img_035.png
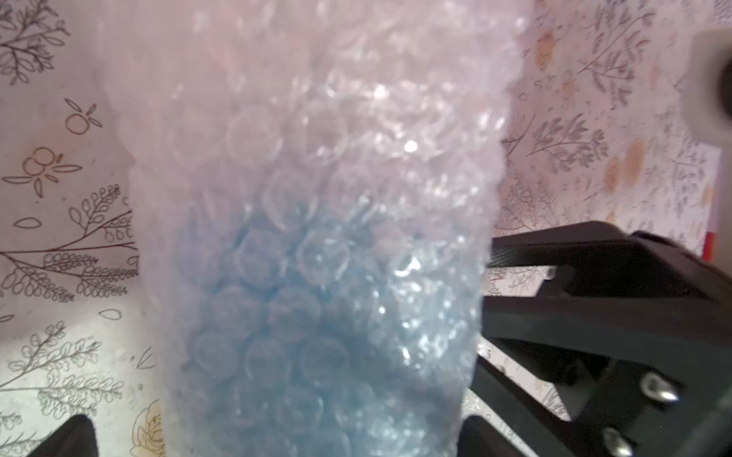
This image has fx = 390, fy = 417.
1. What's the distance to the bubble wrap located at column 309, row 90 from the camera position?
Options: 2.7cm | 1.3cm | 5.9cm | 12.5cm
5.9cm
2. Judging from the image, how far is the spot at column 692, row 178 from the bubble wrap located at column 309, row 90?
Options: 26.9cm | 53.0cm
53.0cm
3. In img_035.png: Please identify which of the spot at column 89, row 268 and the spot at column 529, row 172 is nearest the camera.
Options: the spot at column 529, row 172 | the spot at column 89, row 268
the spot at column 89, row 268
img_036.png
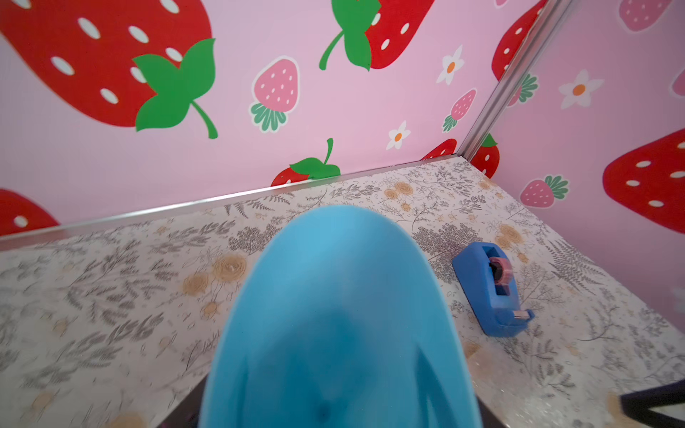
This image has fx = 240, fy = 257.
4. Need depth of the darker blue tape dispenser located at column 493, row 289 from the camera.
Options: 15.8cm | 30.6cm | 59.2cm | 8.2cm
30.6cm
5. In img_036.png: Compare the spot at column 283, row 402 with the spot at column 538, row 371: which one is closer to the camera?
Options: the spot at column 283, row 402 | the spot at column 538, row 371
the spot at column 283, row 402
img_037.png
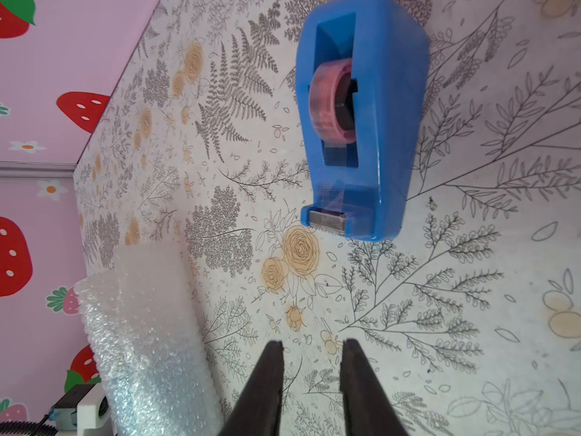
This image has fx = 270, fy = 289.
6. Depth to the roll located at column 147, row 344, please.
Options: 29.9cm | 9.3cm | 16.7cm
29.9cm
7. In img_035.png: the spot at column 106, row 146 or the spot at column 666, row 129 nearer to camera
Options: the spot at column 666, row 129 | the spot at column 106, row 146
the spot at column 106, row 146
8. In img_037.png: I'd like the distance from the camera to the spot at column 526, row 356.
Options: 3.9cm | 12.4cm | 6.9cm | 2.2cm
12.4cm
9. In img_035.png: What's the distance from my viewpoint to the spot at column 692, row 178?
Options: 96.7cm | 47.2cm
47.2cm
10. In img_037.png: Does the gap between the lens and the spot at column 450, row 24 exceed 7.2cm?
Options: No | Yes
Yes
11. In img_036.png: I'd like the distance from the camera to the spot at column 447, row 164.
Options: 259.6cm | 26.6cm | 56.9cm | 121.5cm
56.9cm
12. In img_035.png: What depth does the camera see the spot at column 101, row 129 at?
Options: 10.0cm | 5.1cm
10.0cm
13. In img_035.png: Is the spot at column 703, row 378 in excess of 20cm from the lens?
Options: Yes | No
No
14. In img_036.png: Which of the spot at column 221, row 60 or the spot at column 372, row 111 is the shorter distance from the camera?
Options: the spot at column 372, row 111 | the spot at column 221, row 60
the spot at column 221, row 60
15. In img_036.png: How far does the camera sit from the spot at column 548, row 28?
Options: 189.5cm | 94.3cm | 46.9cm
46.9cm
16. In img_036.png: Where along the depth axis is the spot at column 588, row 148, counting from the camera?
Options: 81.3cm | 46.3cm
46.3cm
